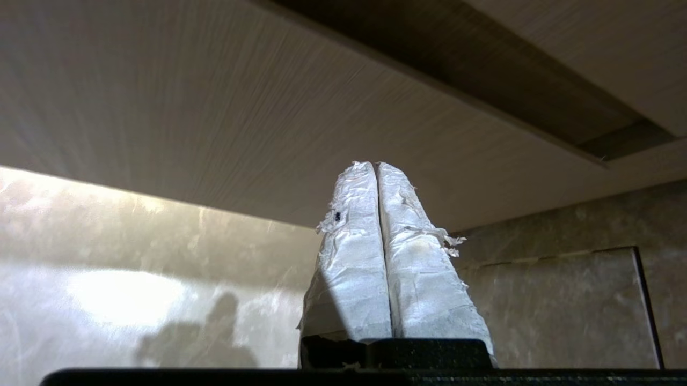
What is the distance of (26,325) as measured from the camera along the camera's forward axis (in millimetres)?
385

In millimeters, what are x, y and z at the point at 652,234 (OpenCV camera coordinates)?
(202, 27, 223)

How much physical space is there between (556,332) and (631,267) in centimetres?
7.3

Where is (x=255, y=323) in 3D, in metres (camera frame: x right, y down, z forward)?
(-0.129, 0.189, 0.505)

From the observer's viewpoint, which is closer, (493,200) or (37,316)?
(493,200)

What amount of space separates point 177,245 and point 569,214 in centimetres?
46.7

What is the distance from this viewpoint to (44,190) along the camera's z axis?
16.79 inches

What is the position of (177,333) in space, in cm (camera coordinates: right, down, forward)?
(-22.0, 18.5, 45.3)

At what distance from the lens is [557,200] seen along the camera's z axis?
0.27 metres

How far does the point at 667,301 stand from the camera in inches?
8.28

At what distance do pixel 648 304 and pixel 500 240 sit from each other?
0.12m

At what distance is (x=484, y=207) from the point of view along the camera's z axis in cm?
28.8

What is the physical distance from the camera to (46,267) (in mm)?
407

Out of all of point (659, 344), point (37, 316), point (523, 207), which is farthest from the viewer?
point (37, 316)

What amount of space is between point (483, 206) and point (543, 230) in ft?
0.18

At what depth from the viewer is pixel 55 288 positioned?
1.331 ft

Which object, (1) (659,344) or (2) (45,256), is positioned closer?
(1) (659,344)

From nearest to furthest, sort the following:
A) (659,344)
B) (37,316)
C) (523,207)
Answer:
(659,344) < (523,207) < (37,316)

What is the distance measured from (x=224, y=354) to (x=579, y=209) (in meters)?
0.46

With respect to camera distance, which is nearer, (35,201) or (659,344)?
(659,344)

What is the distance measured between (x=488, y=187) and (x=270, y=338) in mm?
397

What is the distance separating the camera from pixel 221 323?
483mm

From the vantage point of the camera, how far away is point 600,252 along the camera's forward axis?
248mm
